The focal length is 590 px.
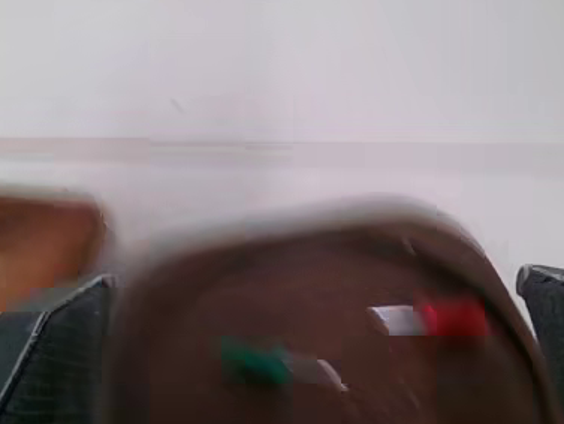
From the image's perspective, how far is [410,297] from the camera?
0.481 ft

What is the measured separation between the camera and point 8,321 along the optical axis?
2.81 inches

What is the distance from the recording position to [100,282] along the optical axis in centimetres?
9.9

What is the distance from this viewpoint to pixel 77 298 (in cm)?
8.4

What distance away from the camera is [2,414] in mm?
58

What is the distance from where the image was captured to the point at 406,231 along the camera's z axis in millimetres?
163

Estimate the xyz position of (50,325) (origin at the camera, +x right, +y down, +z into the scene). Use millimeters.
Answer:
(-29, 14, 72)

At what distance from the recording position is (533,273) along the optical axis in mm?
103

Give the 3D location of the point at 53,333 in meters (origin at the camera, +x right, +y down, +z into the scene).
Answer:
(-0.029, 0.016, 0.072)

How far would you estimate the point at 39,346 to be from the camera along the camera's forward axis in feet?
0.223

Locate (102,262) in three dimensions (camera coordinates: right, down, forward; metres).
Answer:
(-0.046, 0.013, 0.148)

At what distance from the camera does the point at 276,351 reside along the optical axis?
133mm
